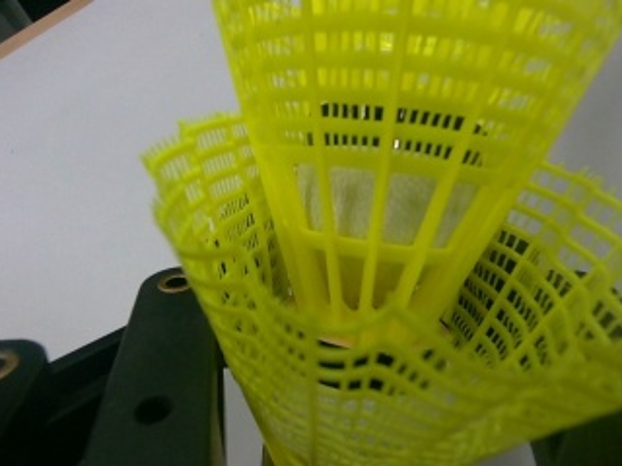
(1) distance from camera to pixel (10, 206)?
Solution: The camera is 9 in from pixel (10, 206).
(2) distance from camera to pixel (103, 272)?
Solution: The camera is 7 in from pixel (103, 272).
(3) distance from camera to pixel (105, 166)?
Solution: The camera is 9 in from pixel (105, 166).
